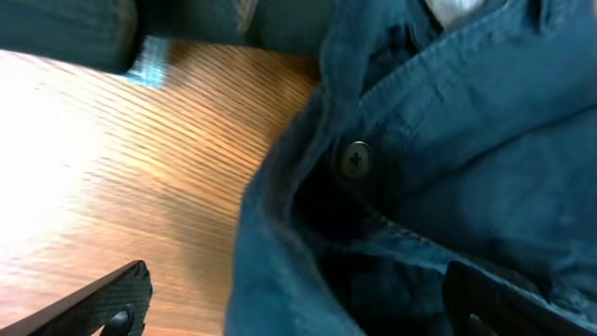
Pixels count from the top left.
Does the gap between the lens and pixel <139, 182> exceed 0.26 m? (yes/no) no
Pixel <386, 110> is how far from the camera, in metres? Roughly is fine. 0.16 m
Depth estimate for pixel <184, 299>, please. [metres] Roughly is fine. 0.18 m
